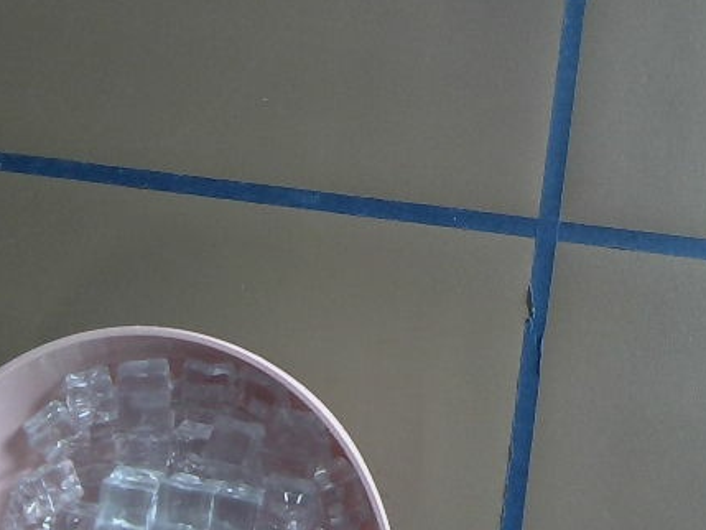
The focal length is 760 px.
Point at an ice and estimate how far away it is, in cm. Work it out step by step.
Pixel: (89, 389)
Edge pixels: (84, 373), (98, 422)
Span in the image = sqrt((98 - 84)^2 + (422 - 373)^2) = 51 px
Actual span ≈ 2.3 cm
Depth = focal length * actual span / span in the image = 760 * 2.3 / 51 = 34.3 cm
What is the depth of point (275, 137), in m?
0.396
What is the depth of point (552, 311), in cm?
37.7
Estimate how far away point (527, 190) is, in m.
0.384
